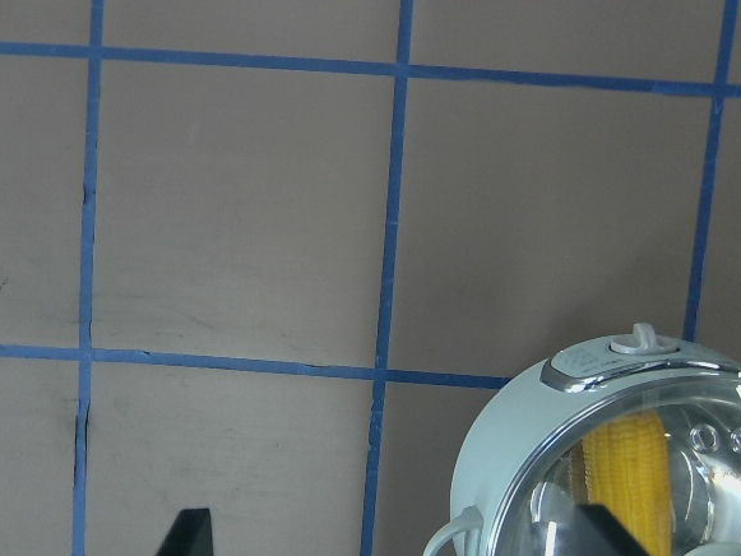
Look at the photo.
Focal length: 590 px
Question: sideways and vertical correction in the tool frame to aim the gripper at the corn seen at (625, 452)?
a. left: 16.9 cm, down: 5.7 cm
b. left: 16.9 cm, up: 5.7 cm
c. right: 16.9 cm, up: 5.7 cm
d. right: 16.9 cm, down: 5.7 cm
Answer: d

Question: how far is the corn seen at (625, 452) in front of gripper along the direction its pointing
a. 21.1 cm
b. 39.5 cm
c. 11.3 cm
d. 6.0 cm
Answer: a

